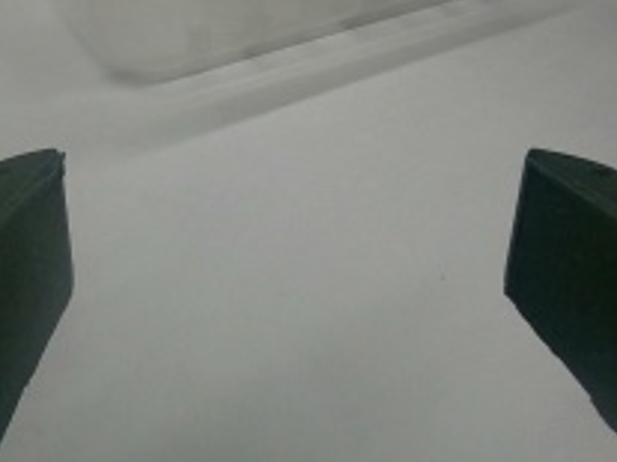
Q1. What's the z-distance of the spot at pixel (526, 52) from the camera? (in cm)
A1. 28.8 cm.

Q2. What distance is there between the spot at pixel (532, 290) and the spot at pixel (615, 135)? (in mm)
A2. 176 mm.

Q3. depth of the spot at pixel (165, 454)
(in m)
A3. 0.139 m.

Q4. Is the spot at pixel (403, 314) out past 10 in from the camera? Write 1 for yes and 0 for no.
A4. 0

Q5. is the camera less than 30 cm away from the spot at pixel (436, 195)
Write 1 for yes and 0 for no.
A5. 1

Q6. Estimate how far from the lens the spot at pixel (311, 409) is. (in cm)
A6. 15.3 cm.

